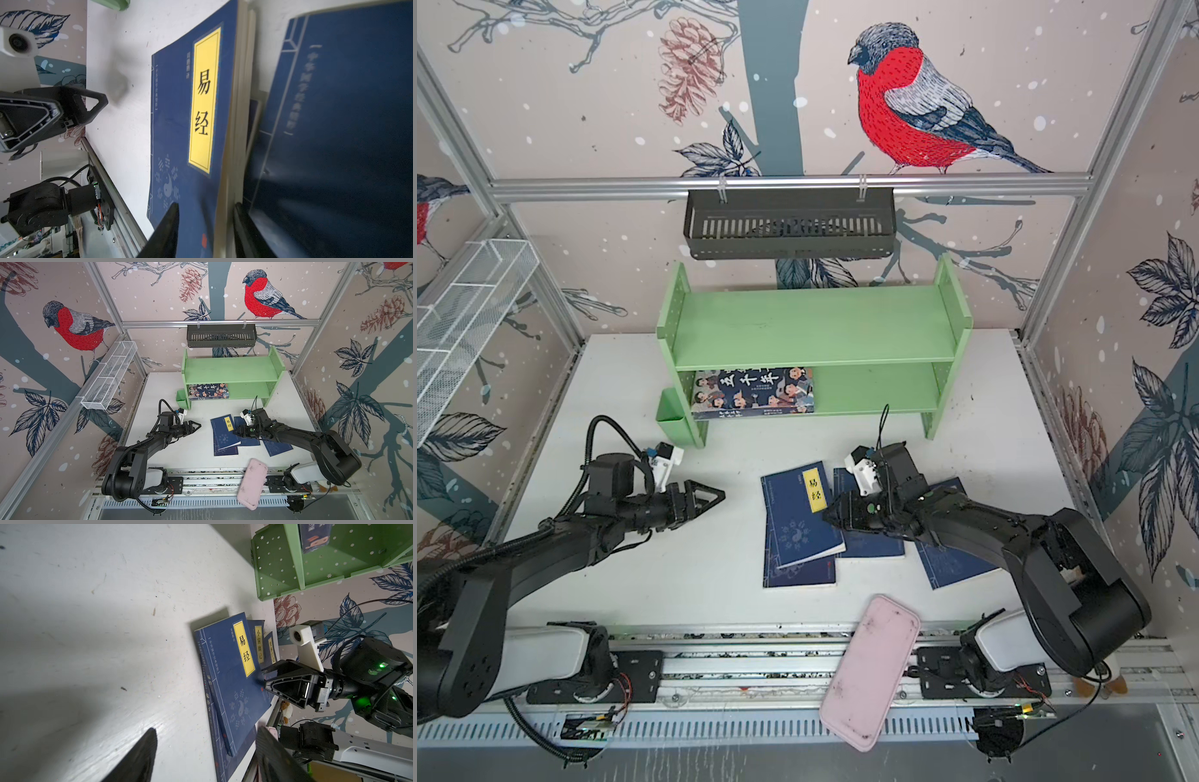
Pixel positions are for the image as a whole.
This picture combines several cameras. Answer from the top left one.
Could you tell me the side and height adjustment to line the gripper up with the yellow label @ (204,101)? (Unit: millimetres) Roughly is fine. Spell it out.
Right one millimetre; up fifty-four millimetres
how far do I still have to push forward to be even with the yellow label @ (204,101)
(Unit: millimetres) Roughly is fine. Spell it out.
Forty-six millimetres
